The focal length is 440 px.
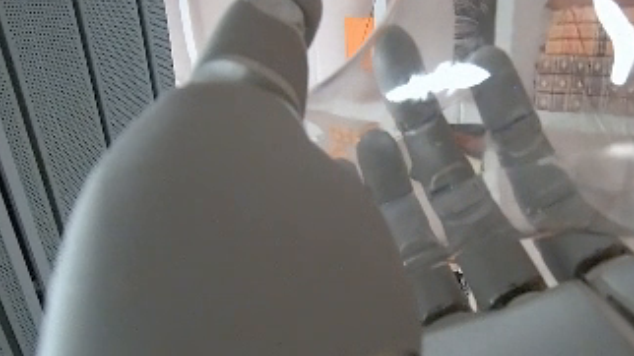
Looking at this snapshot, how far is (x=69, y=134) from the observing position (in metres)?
1.369

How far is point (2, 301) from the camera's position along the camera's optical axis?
131.1cm

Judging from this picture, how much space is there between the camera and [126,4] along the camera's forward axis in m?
1.418

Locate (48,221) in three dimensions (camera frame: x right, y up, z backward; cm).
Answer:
(-74.2, -11.7, -136.6)

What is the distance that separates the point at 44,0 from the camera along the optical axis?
1255mm

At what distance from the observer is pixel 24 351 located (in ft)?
4.529

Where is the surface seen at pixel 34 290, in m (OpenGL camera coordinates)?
(-0.785, -0.297, -1.369)

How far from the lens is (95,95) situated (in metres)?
1.405

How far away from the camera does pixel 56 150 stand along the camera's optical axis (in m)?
1.350

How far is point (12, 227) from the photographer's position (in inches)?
51.00

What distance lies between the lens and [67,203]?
140.1 centimetres
